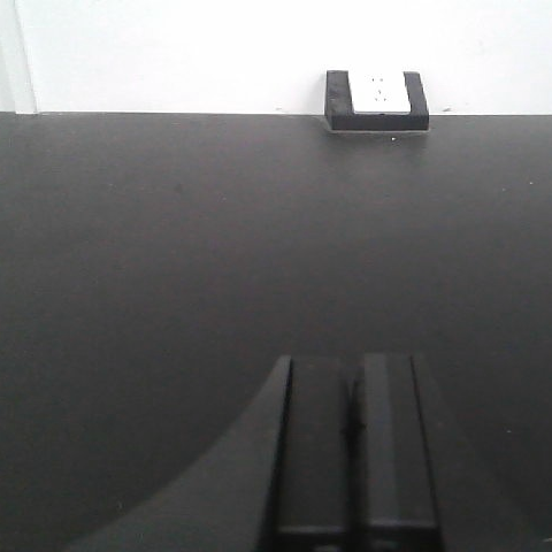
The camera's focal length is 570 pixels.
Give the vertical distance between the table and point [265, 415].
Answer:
around 17.0 cm
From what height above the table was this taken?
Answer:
around 24.0 cm
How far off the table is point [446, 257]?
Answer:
around 0.0 cm
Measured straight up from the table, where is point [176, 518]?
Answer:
around 17.7 cm
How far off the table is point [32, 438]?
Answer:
around 0.0 cm
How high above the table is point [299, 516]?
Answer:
around 17.1 cm
